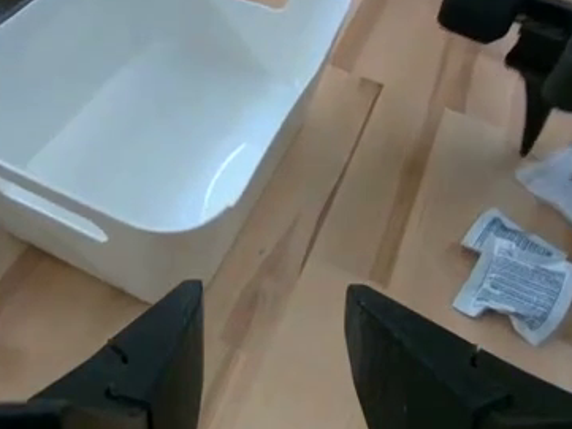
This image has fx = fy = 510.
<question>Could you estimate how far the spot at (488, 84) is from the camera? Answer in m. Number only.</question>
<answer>0.388</answer>
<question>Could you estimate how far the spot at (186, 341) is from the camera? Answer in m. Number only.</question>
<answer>0.079</answer>
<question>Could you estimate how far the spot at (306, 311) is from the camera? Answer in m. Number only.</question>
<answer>0.259</answer>
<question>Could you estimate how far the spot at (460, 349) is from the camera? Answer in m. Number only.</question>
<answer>0.079</answer>
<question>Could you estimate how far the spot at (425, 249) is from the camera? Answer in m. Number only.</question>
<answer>0.293</answer>
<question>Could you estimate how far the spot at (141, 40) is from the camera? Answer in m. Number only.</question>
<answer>0.333</answer>
